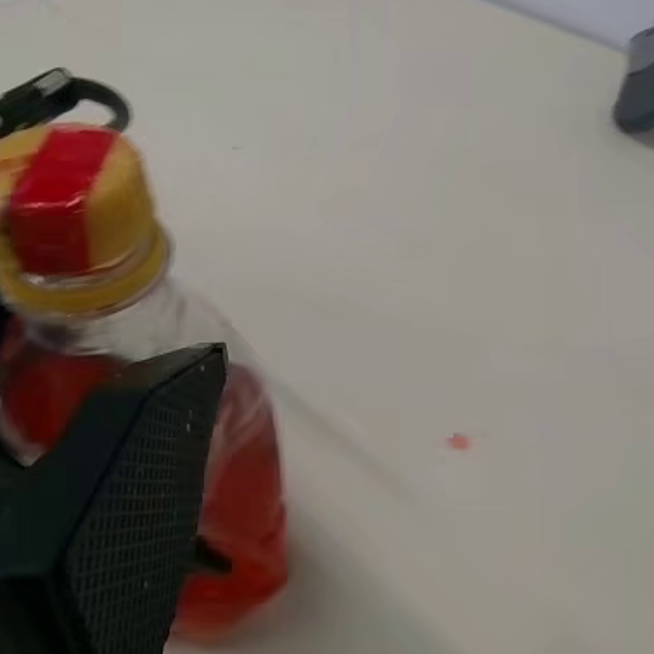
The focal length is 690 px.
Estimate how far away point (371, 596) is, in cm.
23.3
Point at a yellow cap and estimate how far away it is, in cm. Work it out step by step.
Position in the image: (73, 237)
Edge pixels: (39, 129), (95, 311)
Size in the image = √((95 - 39)² + (311 - 129)²) = 190 px
Real size ≈ 3.2 cm
Depth = focal length · real size / size in the image = 690 · 3.2 / 190 = 11.6 cm
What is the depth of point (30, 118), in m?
0.16
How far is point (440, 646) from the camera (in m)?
0.22
